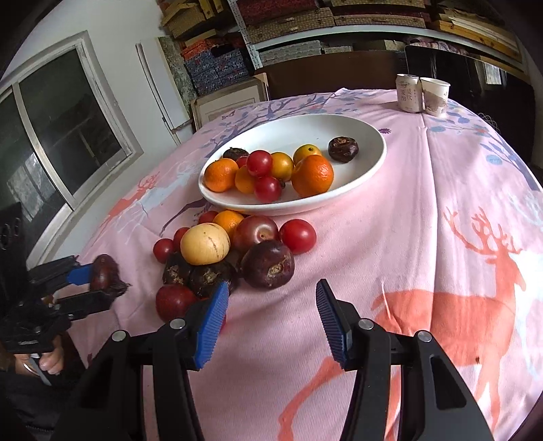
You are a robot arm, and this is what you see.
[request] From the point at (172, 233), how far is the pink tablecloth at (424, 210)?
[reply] Around 31 centimetres.
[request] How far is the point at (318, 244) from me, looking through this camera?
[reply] Somewhere near 18 centimetres.
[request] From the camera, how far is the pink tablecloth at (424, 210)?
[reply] 17 centimetres or so.
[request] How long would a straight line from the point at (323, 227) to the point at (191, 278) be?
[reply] roughly 13 centimetres
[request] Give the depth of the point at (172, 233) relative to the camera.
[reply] Its depth is about 27 centimetres.
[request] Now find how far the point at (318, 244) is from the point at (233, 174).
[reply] roughly 14 centimetres
